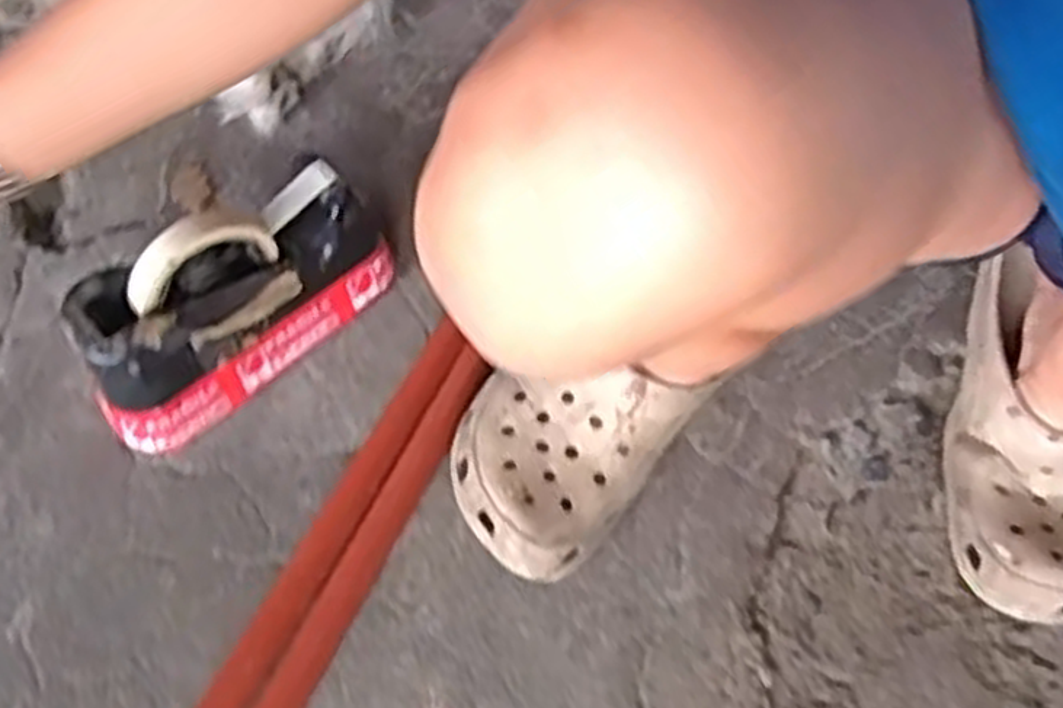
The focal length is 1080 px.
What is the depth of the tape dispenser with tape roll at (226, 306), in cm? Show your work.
Endpoints: (94, 397), (357, 195)
Actual size ≈ 21.0 cm
Apparent size = sqrt((357 - 94)^2 + (397 - 195)^2) = 332 px
Depth = focal length * actual size / apparent size = 1080 * 21.0 / 332 = 68.3 cm
